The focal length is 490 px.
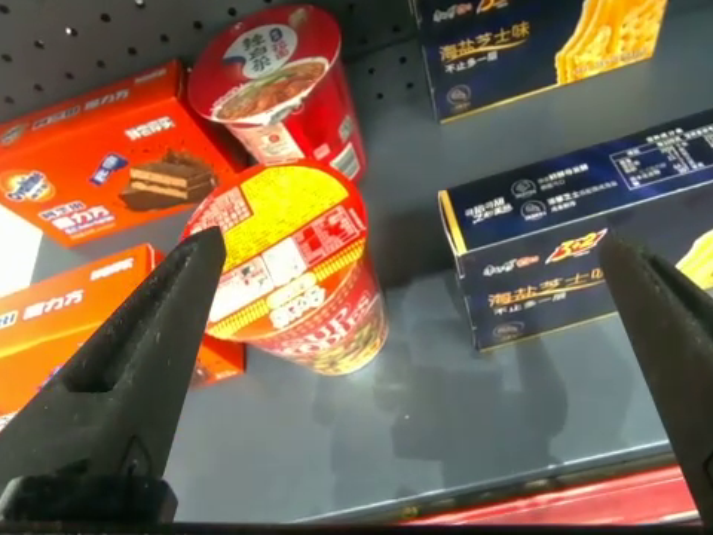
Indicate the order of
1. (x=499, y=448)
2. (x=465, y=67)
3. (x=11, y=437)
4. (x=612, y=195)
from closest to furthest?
(x=11, y=437) < (x=612, y=195) < (x=499, y=448) < (x=465, y=67)

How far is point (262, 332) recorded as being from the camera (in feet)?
0.669

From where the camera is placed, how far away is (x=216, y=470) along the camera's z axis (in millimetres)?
294

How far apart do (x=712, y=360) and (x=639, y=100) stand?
32.0cm

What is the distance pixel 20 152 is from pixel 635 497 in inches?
16.85

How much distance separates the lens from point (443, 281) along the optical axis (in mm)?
312

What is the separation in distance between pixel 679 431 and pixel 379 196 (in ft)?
0.940

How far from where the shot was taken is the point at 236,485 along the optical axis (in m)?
0.286

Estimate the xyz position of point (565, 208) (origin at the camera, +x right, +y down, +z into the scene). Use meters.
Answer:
(0.083, -0.023, 0.193)

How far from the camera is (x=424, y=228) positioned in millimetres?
337

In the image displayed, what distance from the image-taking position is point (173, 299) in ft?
0.307

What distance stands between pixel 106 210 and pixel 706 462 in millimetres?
419

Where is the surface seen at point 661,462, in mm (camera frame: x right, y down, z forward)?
(149, 95, 231)

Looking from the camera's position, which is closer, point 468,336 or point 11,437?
point 11,437

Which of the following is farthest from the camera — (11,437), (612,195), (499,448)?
(499,448)

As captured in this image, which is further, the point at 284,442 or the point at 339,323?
the point at 284,442

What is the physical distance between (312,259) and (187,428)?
171 mm

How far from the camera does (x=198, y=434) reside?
1.014 feet

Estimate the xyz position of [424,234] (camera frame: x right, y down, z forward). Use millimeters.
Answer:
(47, -23, 334)

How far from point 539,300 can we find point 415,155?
0.175 metres

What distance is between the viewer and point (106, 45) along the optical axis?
1.089 feet

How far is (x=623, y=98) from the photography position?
0.343 m
